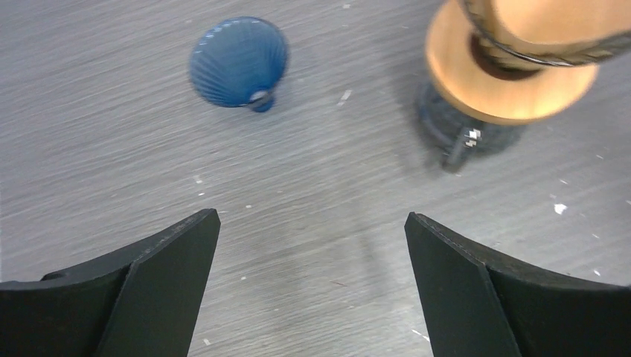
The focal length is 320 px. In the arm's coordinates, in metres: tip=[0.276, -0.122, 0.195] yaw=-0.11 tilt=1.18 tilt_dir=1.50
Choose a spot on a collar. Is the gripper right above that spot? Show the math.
Collar: at (506, 85)
Where the gripper would land: (332, 252)
Offset right in the picture ~ 0.134 m
Offset up in the picture ~ 0.107 m
Picture right, in the arm's axes = (cos(yaw), sin(yaw)) = (cos(-0.11), sin(-0.11)) = (0.994, -0.110)
Picture up, in the arm's axes = (-sin(yaw), cos(yaw)) = (0.110, 0.994)
Move = offset right * picture right + offset up * picture up = 0.134 * (0.994, -0.110) + 0.107 * (0.110, 0.994) = (0.145, 0.092) m
New position = tip + move = (0.276, -0.122) + (0.145, 0.092) = (0.421, -0.030) m
Distance to move = sqrt(0.145**2 + 0.092**2) = 0.172 m
Lined up (within 0.02 m)? 0.172 >= 0.02, so no
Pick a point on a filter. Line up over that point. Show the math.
Filter: at (551, 25)
Where the gripper would land: (332, 252)
Offset right in the picture ~ 0.123 m
Offset up in the picture ~ 0.096 m
Picture right, in the arm's axes = (cos(yaw), sin(yaw)) = (cos(-0.11), sin(-0.11)) = (0.994, -0.110)
Picture up, in the arm's axes = (-sin(yaw), cos(yaw)) = (0.110, 0.994)
Move = offset right * picture right + offset up * picture up = 0.123 * (0.994, -0.110) + 0.096 * (0.110, 0.994) = (0.133, 0.082) m
New position = tip + move = (0.276, -0.122) + (0.133, 0.082) = (0.409, -0.040) m
Distance to move = sqrt(0.133**2 + 0.082**2) = 0.156 m
Lined up already (within 0.02 m)? 0.156 >= 0.02, so no
